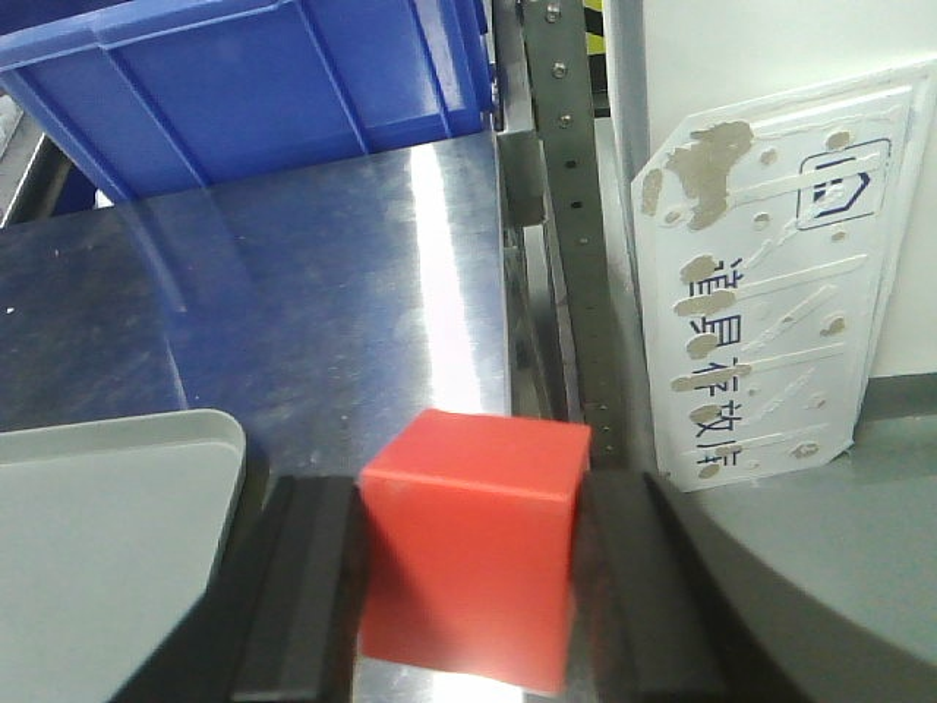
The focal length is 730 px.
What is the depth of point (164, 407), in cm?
40.7
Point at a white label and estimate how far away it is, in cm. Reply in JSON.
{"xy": [776, 293], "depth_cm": 89.3}
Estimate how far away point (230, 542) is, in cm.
33.9
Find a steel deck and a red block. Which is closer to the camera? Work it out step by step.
Steel deck: at (293, 279), depth ≈ 46.1 cm
Red block: at (476, 542), depth ≈ 11.1 cm
Depths: 11.1 < 46.1
Answer: red block
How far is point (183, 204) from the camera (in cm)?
55.1
